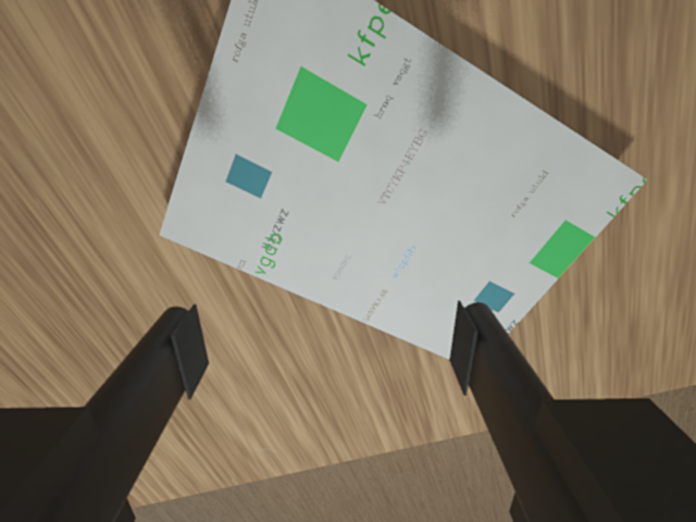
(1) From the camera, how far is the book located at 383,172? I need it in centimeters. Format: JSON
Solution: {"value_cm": 16}
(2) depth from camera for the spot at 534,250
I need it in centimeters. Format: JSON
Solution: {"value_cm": 18}
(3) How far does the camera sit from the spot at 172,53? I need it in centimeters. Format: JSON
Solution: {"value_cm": 16}
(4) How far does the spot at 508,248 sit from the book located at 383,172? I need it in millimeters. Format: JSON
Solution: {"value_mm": 78}
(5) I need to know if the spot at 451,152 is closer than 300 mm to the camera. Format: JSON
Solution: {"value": true}
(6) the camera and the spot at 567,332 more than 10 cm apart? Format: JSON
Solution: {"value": true}
